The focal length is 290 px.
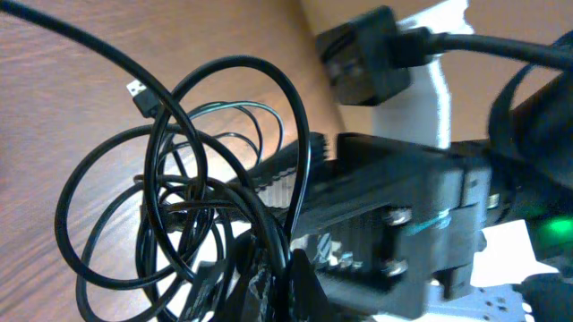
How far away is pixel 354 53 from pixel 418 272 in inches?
3.96

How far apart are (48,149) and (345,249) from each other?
29.1 centimetres

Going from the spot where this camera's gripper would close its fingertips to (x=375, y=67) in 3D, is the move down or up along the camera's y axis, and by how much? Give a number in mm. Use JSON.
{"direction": "up", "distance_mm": 77}

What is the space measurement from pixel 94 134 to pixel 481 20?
82.4 centimetres

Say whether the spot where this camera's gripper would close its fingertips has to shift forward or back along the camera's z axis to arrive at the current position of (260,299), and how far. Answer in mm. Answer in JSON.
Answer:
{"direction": "back", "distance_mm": 32}

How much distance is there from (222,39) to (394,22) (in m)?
0.43

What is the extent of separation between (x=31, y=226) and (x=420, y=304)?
12.14 inches

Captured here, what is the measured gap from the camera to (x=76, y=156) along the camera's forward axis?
0.29 m

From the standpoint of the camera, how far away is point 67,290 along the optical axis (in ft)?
0.87

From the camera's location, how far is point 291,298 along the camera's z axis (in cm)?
6.5

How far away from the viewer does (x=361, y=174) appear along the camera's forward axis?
4.43 inches

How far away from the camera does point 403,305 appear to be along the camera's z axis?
0.12m

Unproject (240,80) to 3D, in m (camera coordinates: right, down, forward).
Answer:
(-0.085, -0.147, 0.527)

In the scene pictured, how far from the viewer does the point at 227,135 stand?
0.48 m

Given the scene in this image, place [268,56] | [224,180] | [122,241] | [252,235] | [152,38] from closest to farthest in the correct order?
1. [252,235]
2. [122,241]
3. [152,38]
4. [224,180]
5. [268,56]

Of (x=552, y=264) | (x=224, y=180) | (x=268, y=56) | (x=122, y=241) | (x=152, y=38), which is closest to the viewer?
(x=552, y=264)

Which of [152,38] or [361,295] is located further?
[152,38]

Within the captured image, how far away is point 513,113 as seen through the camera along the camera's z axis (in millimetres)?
155

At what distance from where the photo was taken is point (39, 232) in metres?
0.26

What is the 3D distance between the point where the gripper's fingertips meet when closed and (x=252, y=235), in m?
0.02

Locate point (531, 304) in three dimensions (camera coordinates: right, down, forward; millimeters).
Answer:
(305, 178, 359)

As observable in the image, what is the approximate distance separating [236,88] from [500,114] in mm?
425

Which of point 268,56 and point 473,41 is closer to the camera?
point 473,41

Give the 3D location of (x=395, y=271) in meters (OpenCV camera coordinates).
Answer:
(0.043, 0.044, 0.116)

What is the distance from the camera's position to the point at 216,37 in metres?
0.49

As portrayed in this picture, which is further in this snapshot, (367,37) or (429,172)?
(367,37)

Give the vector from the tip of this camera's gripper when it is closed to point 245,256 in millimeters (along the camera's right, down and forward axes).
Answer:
(-14, 0, 9)
